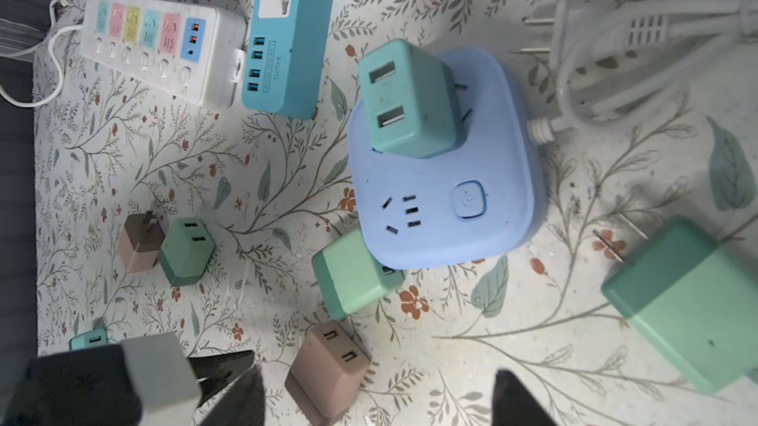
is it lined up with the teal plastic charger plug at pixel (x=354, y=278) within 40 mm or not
no
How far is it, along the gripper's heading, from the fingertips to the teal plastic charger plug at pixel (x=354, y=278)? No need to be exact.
113 mm
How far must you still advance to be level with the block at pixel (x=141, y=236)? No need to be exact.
261 mm
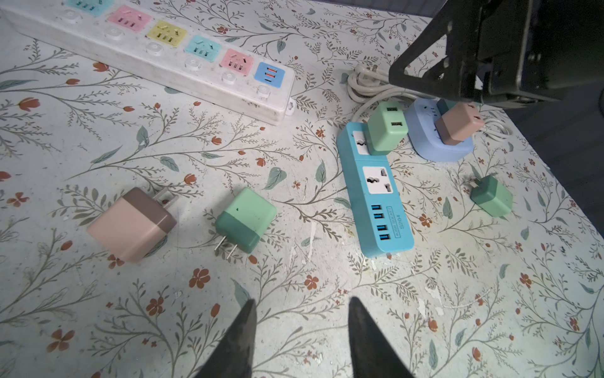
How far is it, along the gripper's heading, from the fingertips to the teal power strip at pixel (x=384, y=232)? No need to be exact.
122 mm
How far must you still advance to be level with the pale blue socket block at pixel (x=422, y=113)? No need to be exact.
283 mm
